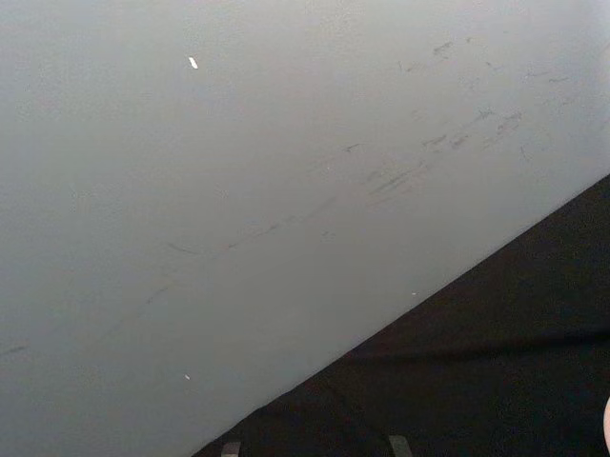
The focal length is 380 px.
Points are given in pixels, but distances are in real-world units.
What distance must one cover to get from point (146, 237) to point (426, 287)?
0.892 ft

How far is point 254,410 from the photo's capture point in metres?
0.313

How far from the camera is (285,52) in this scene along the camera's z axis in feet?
1.202

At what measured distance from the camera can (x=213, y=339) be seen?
40.8 centimetres

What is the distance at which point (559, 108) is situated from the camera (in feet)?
1.624

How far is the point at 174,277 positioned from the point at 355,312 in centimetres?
18.4

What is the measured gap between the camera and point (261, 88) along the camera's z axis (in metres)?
0.367

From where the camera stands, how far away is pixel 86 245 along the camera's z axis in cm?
34.7

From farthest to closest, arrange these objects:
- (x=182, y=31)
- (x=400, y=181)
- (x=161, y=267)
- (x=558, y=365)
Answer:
(x=400, y=181) → (x=161, y=267) → (x=182, y=31) → (x=558, y=365)

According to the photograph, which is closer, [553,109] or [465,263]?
[465,263]

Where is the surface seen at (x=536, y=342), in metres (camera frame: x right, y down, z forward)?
(0.181, 0.094, 0.293)

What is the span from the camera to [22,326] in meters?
0.345

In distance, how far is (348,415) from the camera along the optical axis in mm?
267

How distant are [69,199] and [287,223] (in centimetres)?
20.7

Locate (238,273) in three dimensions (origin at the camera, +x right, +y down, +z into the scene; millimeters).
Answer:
(-73, 55, 403)

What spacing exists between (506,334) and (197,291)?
0.290m

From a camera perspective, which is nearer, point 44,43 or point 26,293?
point 44,43

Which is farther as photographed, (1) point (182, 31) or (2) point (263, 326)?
(2) point (263, 326)

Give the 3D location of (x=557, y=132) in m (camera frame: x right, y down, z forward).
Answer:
(0.298, -0.107, 0.442)

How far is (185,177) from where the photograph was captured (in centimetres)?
36.3

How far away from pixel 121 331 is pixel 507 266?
15.02 inches

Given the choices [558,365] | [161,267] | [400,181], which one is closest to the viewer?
[558,365]

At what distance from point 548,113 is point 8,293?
645 millimetres
